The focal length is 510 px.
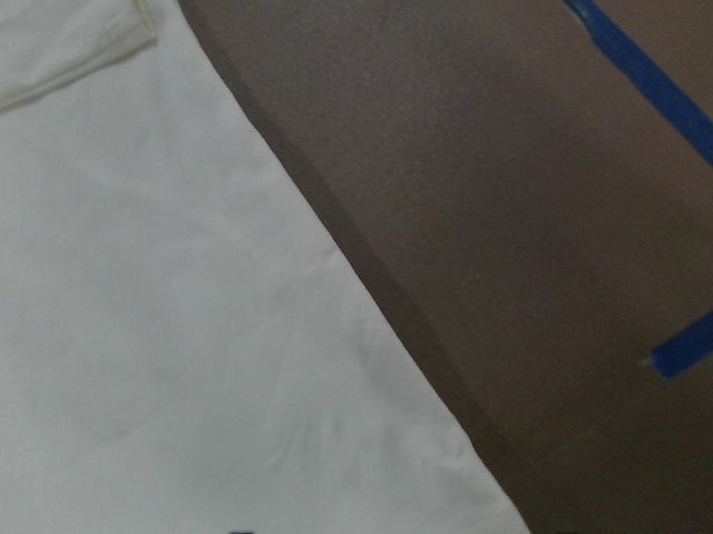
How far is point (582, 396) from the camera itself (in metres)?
0.168

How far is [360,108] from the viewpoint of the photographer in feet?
0.673

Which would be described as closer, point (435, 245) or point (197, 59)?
point (435, 245)

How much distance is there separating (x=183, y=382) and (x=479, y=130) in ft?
0.492

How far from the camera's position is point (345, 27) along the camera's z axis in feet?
0.698

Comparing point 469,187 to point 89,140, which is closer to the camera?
point 469,187

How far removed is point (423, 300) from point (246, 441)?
0.277 feet

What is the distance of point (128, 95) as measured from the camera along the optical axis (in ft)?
0.768

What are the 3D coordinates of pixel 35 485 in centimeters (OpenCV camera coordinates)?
(-13.4, 9.2, 21.2)

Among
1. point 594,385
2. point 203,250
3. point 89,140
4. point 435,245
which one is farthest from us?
point 89,140

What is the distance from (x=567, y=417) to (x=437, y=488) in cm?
4.9

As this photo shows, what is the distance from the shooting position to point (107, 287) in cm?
21.9

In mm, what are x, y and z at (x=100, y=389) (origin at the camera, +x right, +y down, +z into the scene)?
(-106, 51, 212)

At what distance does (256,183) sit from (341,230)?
0.137 feet

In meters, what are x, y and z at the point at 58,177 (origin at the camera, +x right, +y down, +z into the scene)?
(-0.137, -0.040, 0.236)

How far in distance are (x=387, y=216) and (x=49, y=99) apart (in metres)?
0.177

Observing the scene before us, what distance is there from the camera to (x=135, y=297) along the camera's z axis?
0.215 meters

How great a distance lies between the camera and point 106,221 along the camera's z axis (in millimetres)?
225

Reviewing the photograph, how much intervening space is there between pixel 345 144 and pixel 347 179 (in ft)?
0.048

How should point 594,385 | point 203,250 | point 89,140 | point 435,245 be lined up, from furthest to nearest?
point 89,140, point 203,250, point 435,245, point 594,385

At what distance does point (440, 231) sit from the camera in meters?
0.189

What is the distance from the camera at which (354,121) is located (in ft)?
0.671

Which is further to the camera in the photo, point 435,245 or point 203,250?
point 203,250
